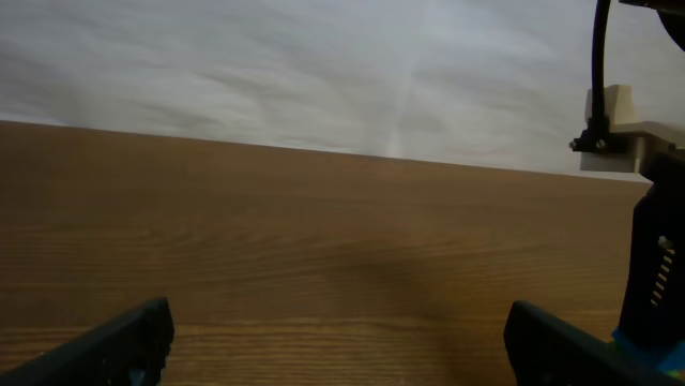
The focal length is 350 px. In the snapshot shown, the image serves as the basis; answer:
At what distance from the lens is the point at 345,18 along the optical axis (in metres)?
0.545

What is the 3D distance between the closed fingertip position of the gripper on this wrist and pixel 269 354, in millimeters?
209

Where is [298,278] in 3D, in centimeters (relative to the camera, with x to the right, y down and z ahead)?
(-3.8, 8.6, 35.6)

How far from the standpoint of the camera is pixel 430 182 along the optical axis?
2.026 ft

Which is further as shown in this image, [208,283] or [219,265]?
[219,265]

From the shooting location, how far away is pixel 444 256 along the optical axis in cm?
43.2

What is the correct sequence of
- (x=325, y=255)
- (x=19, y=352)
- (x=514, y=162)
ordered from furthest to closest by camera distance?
(x=514, y=162), (x=325, y=255), (x=19, y=352)

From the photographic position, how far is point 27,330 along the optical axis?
25.8 cm

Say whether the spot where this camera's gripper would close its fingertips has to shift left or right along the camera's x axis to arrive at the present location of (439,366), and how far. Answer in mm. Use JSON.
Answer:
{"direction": "right", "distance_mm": 89}

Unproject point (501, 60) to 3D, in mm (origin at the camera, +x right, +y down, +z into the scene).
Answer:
(302, -241, 624)

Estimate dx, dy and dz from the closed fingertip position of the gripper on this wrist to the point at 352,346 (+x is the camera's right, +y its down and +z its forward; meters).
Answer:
(0.015, 0.095, 0.199)

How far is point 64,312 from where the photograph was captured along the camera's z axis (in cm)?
27.5

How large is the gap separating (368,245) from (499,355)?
0.582ft

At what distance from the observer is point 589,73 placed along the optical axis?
26.24 inches

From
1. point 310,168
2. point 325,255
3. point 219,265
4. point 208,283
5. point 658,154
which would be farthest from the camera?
point 310,168

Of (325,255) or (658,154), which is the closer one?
(658,154)

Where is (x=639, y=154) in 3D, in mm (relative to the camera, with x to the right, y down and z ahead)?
(174, -22, 196)

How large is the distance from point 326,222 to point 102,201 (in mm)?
270

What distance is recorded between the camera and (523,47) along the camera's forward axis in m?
0.619

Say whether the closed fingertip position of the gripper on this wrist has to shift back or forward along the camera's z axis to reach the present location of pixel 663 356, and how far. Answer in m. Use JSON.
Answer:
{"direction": "forward", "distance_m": 0.097}

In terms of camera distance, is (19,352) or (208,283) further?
(208,283)

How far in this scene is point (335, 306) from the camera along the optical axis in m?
0.331

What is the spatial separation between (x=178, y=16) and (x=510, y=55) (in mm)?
558

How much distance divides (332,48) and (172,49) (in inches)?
9.69

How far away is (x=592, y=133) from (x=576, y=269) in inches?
12.65

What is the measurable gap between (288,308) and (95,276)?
0.177 m

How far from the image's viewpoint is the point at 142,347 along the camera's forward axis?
0.087 m
